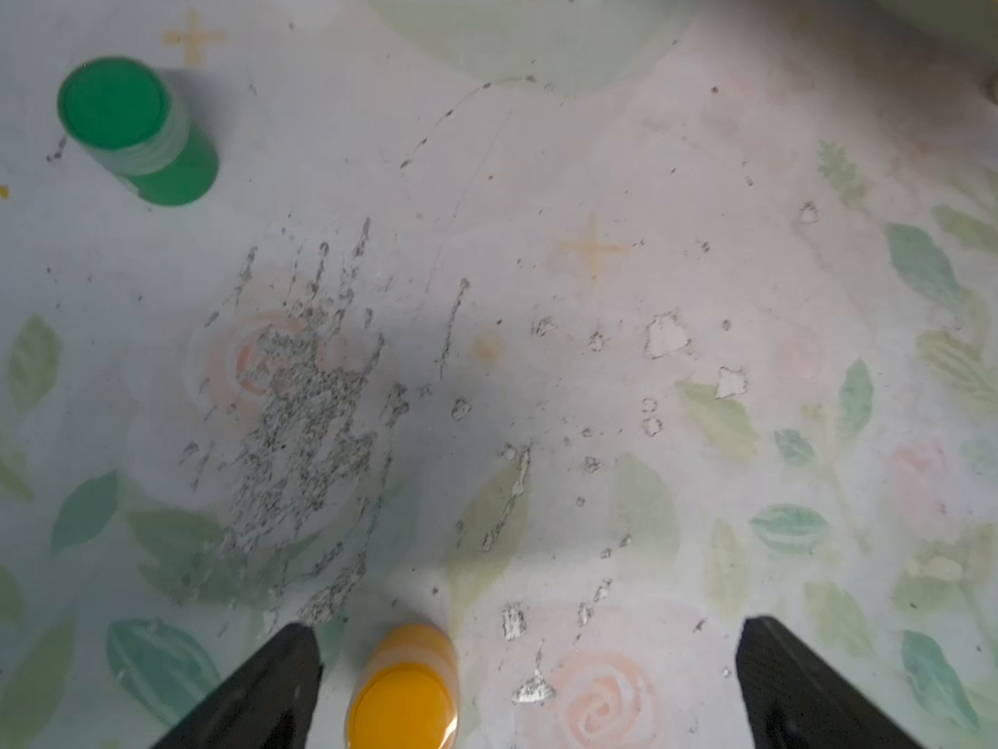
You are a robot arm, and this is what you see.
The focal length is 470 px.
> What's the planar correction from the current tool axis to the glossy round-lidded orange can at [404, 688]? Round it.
4 centimeters left, 5 centimeters down
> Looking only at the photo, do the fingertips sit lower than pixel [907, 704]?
No
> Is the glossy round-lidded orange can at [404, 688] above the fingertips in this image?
No
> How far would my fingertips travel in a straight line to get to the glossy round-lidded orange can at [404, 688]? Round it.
Roughly 6 centimeters
